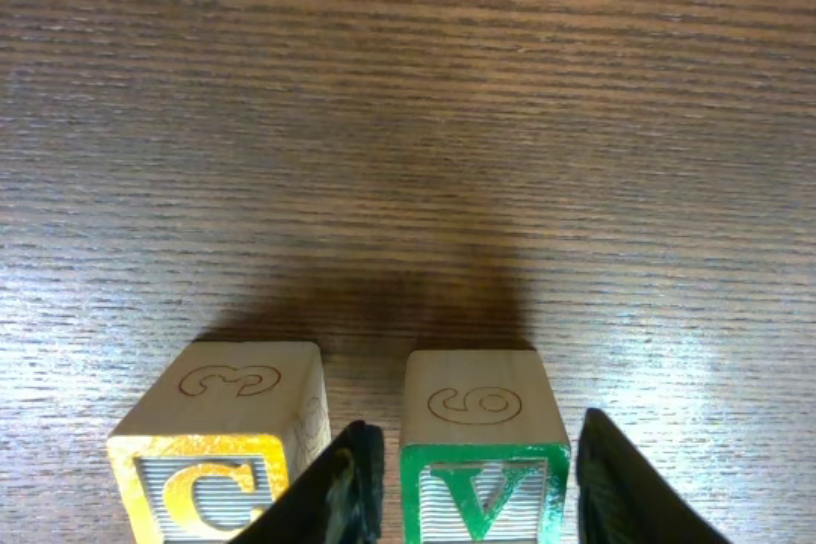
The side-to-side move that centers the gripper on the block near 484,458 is 0.5 cm right.
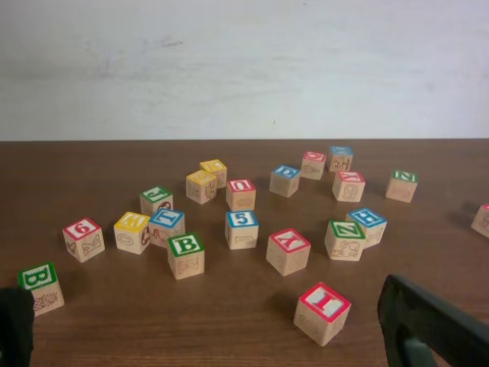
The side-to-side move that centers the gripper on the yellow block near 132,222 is 6.7 cm left.
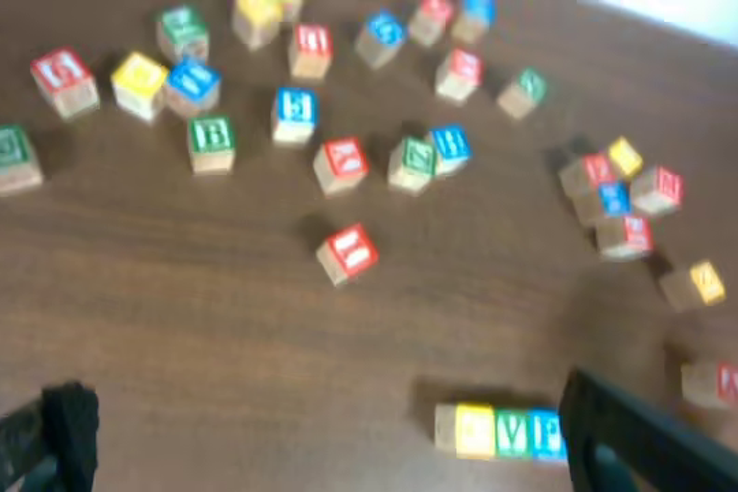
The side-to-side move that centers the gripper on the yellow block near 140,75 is 12.8 cm left.
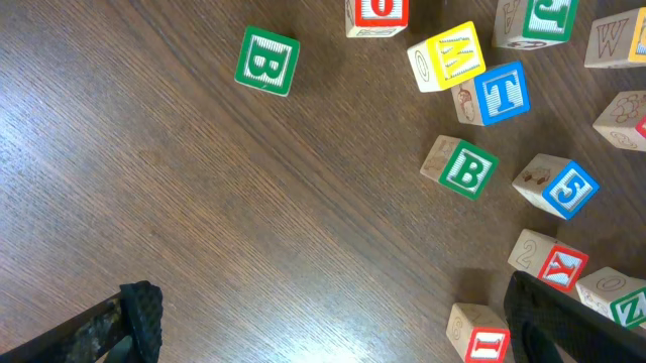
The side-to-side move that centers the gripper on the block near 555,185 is 15.2 cm right.
